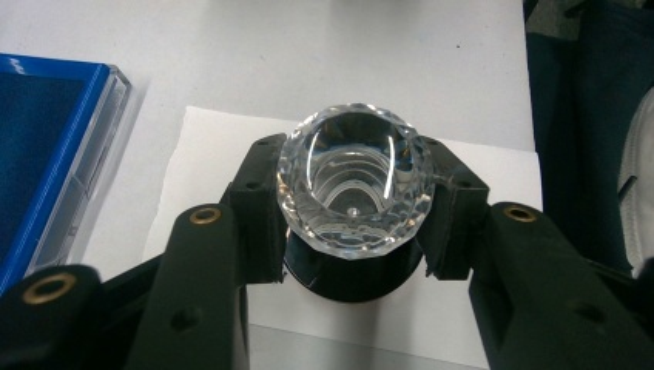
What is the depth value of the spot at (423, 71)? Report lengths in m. 0.155m
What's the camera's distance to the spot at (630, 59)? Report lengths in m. 0.213m
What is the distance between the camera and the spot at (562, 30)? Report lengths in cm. 103.2cm
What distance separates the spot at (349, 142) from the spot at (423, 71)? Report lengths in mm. 98mm
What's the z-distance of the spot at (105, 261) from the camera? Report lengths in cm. 12.9cm
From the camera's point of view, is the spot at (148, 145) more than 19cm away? no
